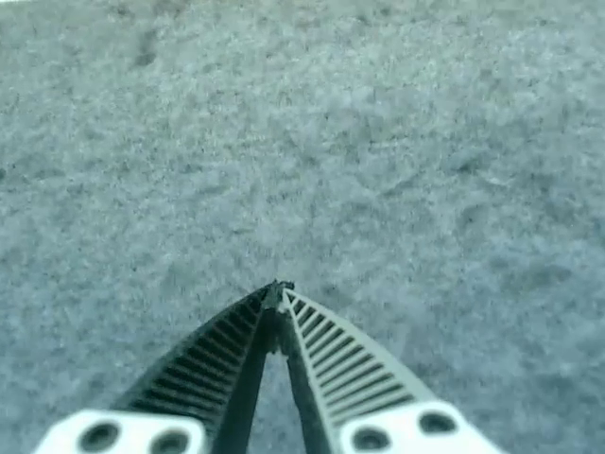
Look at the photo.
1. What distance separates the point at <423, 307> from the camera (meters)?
about 0.165 m
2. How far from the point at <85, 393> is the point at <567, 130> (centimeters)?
about 23.0 cm
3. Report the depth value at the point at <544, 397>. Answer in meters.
about 0.148 m
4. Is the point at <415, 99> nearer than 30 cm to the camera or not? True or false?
true
